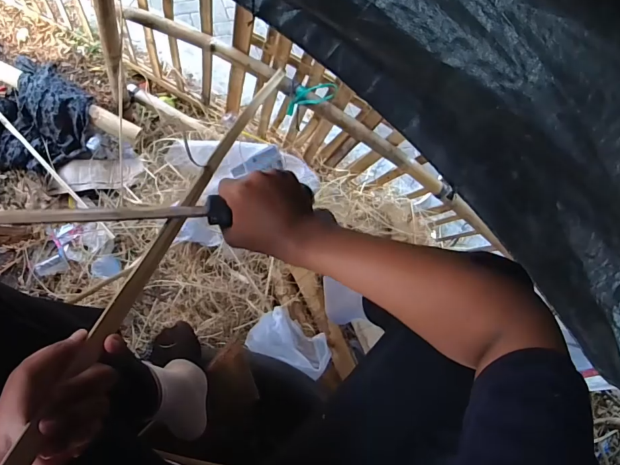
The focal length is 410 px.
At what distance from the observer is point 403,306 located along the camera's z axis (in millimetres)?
394

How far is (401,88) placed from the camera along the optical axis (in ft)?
2.15

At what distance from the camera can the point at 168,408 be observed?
535mm

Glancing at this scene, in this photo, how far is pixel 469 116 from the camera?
63.2cm

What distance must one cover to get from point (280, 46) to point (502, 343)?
0.73 metres

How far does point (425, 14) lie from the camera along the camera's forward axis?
1.507 feet

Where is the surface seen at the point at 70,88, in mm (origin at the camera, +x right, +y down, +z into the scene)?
(-704, -446, 1041)

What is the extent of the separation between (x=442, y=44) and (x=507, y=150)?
251 millimetres

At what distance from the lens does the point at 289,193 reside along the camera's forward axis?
1.421ft

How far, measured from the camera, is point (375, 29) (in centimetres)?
51.7

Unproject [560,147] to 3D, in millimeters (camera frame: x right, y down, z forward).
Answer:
(358, -103, 484)

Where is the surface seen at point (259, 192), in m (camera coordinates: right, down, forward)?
(-0.051, -0.041, 0.419)

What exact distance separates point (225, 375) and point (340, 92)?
0.63 m

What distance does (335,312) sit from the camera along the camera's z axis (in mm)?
879

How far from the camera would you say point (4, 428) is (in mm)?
206
